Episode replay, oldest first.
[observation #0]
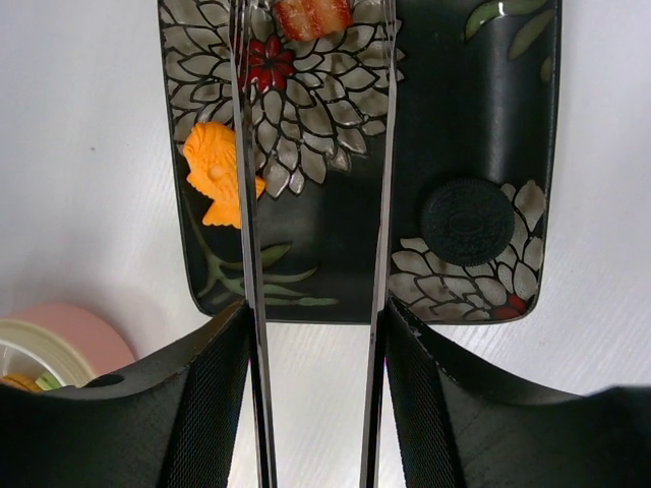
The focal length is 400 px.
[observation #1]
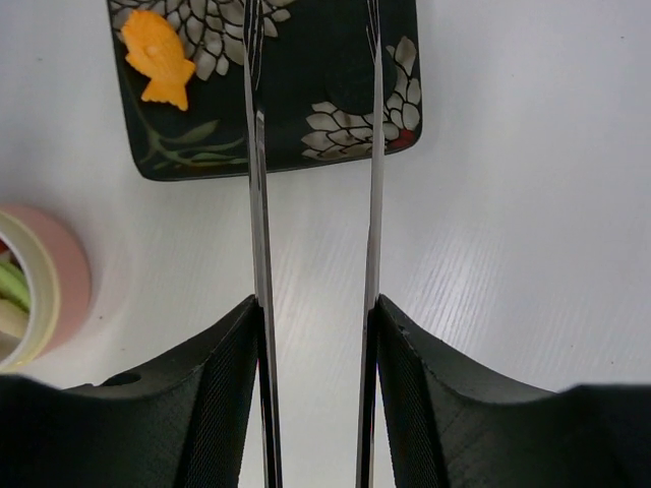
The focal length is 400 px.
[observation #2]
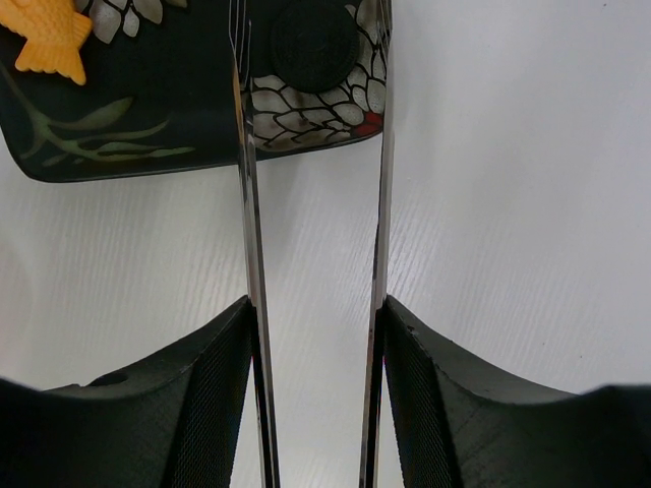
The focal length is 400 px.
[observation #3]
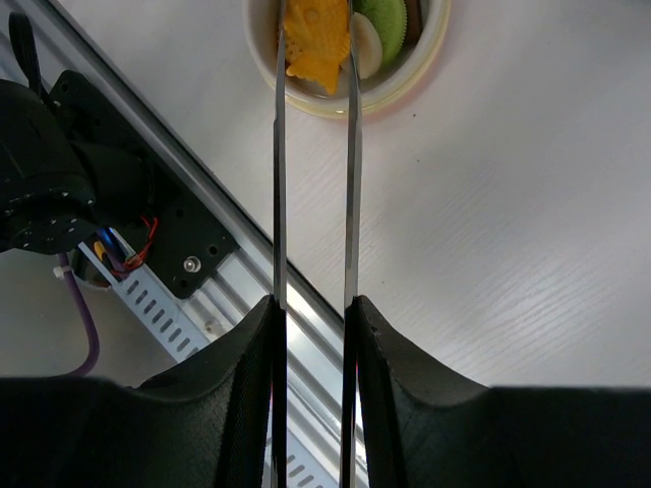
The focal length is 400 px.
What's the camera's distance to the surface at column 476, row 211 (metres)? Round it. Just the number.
0.26
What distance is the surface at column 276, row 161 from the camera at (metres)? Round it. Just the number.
0.29
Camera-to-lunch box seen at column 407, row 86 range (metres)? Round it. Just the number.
0.22
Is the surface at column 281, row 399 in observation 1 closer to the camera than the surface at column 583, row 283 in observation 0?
Nope.
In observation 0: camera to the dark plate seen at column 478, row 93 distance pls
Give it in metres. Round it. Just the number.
0.20
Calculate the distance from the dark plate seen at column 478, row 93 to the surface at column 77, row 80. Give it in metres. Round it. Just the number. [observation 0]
0.23
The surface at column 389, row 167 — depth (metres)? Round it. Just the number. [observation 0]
0.21
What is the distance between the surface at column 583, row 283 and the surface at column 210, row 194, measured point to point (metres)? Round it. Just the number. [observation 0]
0.21
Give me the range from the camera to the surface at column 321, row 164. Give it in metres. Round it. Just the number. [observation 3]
0.28
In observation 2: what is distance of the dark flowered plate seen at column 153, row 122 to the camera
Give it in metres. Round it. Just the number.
0.21
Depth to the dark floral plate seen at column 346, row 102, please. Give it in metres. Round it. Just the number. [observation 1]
0.26
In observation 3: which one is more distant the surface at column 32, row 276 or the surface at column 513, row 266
surface at column 32, row 276
